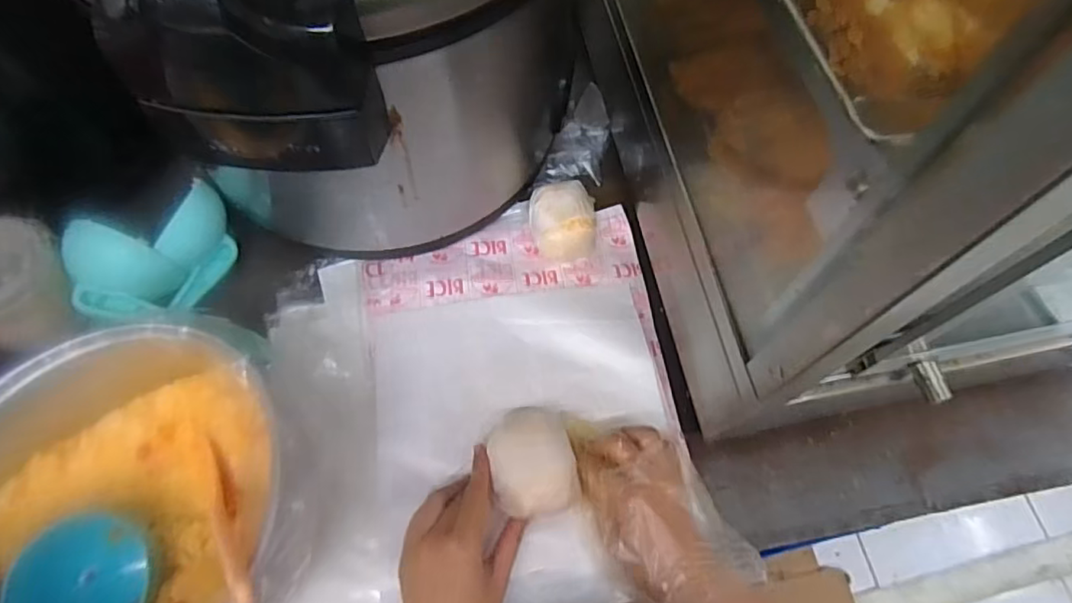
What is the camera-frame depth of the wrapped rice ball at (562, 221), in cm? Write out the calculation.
Opposite edges: (562, 181), (562, 263)
Real span across the line of sight ≈ 8.2 cm
Span in pixels = 263 − 181 = 82 px
Focal length ≈ 590 px
Distance from the camera = focal length × real span ÷ span in pixels = 590 × 8.2 ÷ 82 = 59.0 cm
